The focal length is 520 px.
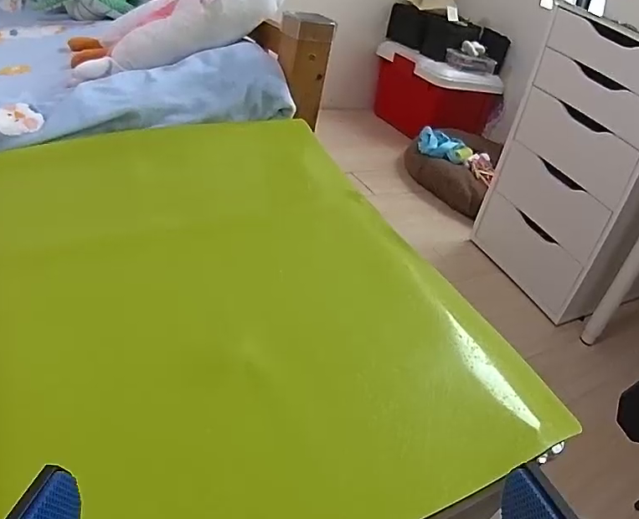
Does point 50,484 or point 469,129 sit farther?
point 469,129

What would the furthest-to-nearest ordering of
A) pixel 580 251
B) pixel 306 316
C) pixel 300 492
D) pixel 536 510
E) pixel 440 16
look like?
pixel 440 16
pixel 580 251
pixel 306 316
pixel 300 492
pixel 536 510

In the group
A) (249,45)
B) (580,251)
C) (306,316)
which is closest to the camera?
(306,316)

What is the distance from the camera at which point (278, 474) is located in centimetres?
29.6

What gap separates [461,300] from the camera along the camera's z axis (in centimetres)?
49.5

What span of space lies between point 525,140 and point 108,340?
1.072m

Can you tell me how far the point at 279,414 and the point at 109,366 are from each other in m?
0.126

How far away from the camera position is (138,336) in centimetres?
36.6

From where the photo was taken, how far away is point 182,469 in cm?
28.5

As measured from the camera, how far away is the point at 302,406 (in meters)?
0.343

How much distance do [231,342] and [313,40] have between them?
51.7 centimetres

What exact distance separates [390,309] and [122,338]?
0.228m

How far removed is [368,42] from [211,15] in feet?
4.236

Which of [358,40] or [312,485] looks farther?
[358,40]

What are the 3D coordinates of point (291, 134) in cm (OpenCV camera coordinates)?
(-3.7, -17.8, 71.4)

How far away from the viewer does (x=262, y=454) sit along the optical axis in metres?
0.305

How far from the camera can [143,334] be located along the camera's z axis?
368 millimetres

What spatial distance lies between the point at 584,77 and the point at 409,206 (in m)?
0.638

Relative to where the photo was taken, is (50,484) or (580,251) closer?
(50,484)

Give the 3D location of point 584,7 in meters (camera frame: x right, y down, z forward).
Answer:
(0.979, -0.969, 1.573)

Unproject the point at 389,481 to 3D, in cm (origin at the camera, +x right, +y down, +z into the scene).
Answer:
(4.6, 14.1, 30.5)

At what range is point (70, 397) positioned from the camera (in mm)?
308

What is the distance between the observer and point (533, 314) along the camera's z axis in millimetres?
1157
